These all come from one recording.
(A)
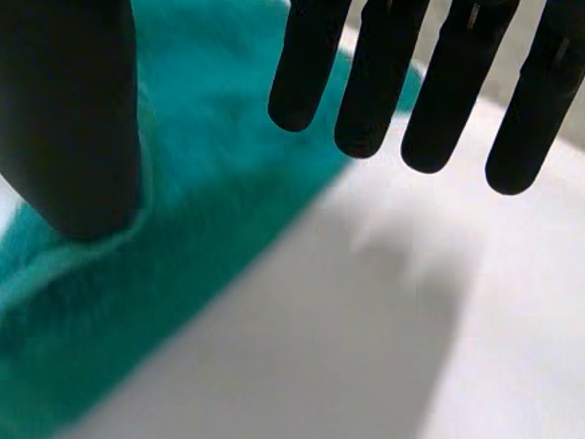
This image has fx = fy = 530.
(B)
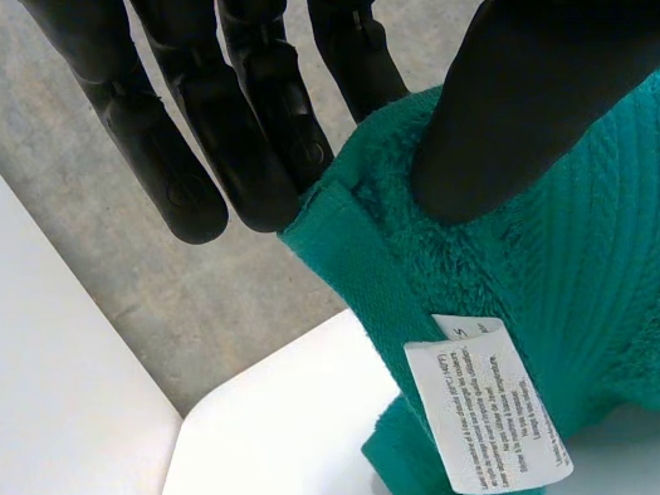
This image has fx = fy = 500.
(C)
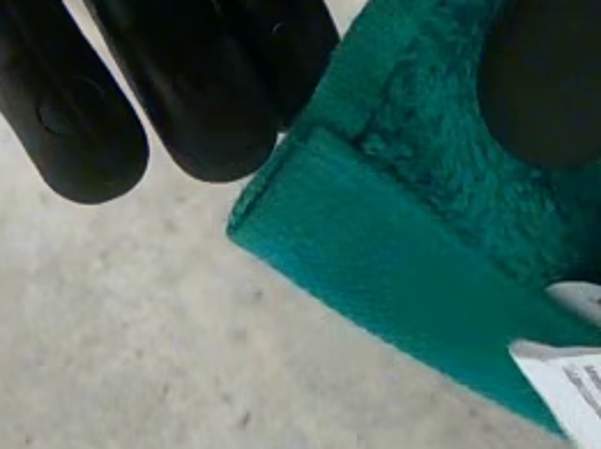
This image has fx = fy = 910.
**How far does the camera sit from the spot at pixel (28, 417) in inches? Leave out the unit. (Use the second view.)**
15.6

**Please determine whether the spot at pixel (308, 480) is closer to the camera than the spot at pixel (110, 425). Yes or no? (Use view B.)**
Yes

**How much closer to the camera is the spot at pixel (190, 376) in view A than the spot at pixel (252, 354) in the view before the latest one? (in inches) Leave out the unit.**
18.8

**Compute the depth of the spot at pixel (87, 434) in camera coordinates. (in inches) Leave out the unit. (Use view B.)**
17.6

